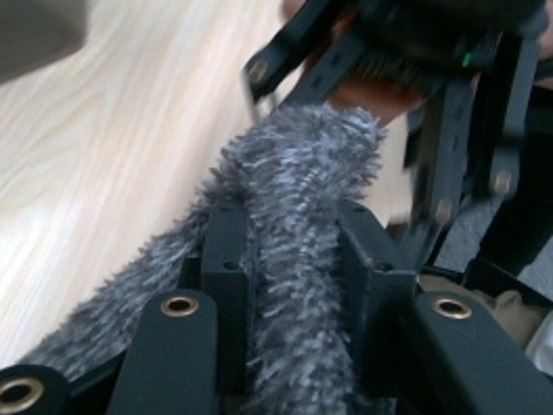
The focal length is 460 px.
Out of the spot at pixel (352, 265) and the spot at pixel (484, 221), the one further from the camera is the spot at pixel (484, 221).
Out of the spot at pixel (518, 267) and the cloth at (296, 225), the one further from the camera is the spot at pixel (518, 267).
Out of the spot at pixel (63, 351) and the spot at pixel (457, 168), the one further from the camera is the spot at pixel (457, 168).
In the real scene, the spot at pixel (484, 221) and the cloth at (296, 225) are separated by 1.267 metres, point to point.
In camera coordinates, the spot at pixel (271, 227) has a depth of 0.092 metres.
